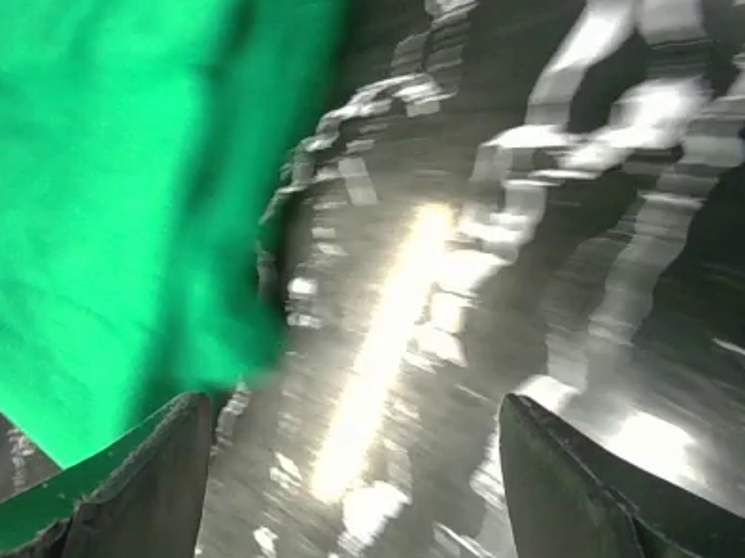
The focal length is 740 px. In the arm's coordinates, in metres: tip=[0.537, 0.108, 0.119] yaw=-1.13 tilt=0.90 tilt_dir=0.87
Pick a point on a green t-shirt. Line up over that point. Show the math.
Green t-shirt: pixel (31, 174)
Where the gripper would land: (506, 351)
Error right in the picture ≈ -0.184 m
Error up in the picture ≈ 0.066 m
Picture right, in the arm's axes = (cos(yaw), sin(yaw)) = (cos(-1.13), sin(-1.13)) = (0.427, -0.904)
Picture up, in the arm's axes = (-sin(yaw), cos(yaw)) = (0.904, 0.427)
Move = error right × picture right + error up × picture up = -0.184 × (0.427, -0.904) + 0.066 × (0.904, 0.427) = (-0.019, 0.195) m
Goal = tip + move = (0.537, 0.108) + (-0.019, 0.195) = (0.518, 0.303) m
Length of the move = √((-0.019)² + 0.195²) = 0.196 m
Lined up already (within 0.02 m)? 0.196 ≥ 0.02, so no
